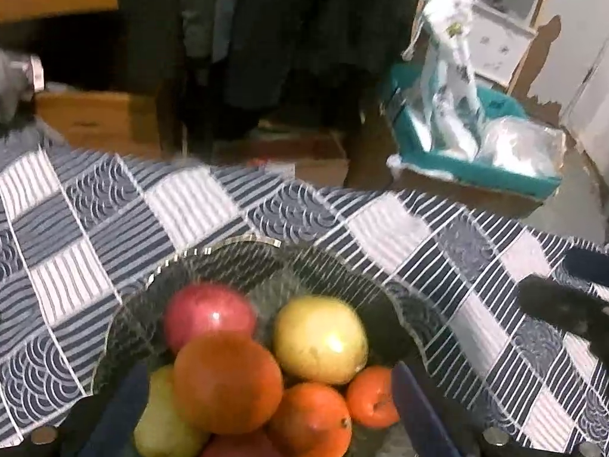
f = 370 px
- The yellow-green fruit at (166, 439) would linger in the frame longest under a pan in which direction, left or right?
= left
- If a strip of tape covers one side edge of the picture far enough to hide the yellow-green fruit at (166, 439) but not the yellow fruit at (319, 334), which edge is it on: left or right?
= left
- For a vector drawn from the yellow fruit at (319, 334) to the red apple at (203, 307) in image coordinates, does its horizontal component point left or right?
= left
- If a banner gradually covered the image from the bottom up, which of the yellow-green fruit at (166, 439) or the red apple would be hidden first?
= the yellow-green fruit
